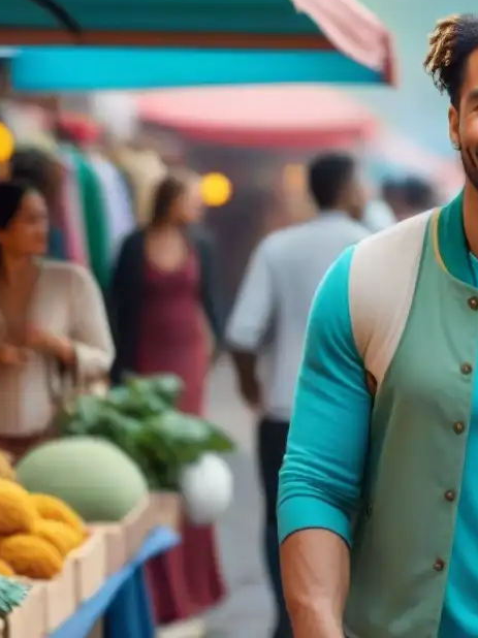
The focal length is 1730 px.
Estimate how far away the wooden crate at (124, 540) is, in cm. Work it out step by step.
Edge pixels: (94, 531), (150, 502)
True size ≈ 20.0 cm
Size in the image = √((150 - 94)² + (531 - 502)²) = 63 px
Distance from the camera = focal length · true size / size in the image = 1730 · 20.0 / 63 = 549.2 cm
